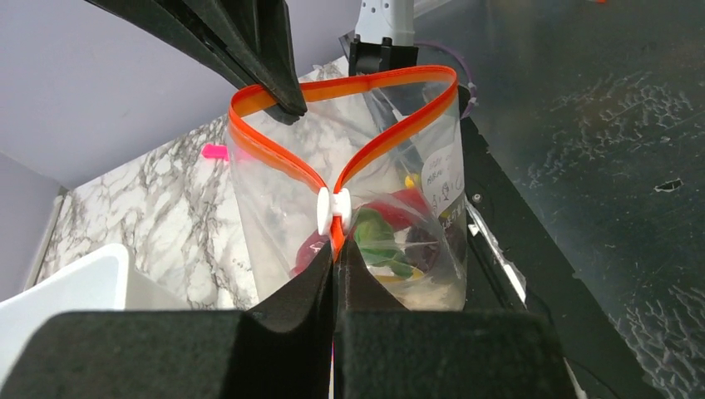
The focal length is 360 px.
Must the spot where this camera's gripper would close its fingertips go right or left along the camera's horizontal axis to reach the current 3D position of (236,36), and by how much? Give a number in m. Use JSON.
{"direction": "left", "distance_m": 0.051}

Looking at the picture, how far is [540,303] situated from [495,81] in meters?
0.345

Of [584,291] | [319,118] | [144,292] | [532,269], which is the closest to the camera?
[319,118]

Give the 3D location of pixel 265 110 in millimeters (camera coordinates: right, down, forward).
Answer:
(-47, -49, 188)

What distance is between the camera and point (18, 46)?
0.623 metres

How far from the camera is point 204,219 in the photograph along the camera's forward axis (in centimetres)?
60.6

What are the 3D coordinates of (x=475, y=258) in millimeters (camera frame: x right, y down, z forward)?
(137, 62, 414)

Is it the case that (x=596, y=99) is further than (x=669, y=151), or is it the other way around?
(x=596, y=99)

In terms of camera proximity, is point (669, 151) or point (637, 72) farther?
point (637, 72)

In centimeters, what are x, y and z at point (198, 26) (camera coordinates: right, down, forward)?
(-7.8, -8.8, 17.7)

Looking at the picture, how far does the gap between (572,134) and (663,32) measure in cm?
21.1

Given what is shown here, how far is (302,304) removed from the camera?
0.082 meters

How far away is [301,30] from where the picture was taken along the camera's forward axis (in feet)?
2.379

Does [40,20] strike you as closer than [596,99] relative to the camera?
No

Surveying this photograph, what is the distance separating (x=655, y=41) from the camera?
1.601 ft

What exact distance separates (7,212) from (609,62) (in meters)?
1.102

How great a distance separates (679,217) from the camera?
14.28 inches

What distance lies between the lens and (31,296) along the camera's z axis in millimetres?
430

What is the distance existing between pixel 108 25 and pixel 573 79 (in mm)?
767

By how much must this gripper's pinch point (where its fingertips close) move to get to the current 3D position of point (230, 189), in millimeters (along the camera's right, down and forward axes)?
(-210, -45, 476)

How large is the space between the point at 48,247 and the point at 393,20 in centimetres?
79.9

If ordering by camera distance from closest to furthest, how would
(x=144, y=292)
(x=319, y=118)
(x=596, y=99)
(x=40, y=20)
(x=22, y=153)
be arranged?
1. (x=319, y=118)
2. (x=144, y=292)
3. (x=596, y=99)
4. (x=40, y=20)
5. (x=22, y=153)

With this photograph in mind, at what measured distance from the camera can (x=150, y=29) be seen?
0.177 meters

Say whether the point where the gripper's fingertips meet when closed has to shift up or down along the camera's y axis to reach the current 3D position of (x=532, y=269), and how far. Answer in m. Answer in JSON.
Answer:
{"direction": "down", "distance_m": 0.052}

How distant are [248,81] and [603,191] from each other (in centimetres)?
40.3

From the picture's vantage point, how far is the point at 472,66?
584 mm

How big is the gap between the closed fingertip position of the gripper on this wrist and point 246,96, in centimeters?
9.2
